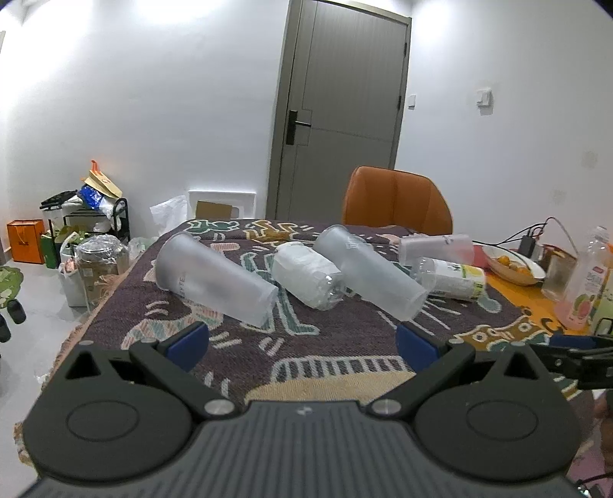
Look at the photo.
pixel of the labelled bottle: (452, 278)
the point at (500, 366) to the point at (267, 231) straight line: 23.0 inches
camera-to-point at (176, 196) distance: 64.3 inches
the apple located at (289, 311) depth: apple not visible
